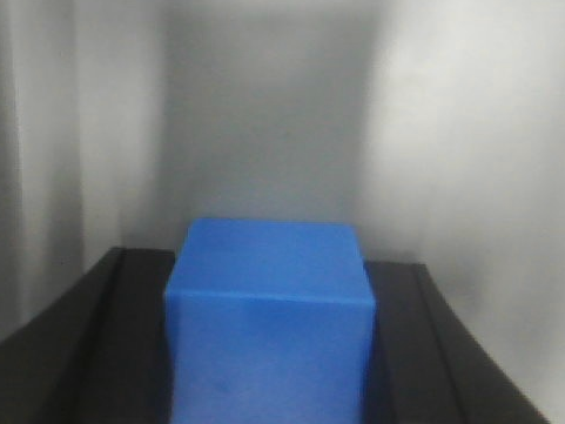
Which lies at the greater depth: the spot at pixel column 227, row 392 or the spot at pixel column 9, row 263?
spot at pixel column 9, row 263

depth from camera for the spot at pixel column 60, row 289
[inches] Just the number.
5.2

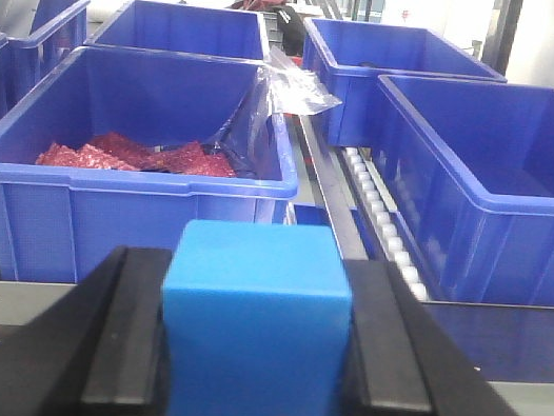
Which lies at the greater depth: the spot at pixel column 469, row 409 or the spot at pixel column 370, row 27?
spot at pixel column 370, row 27

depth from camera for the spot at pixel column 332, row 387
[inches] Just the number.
4.1

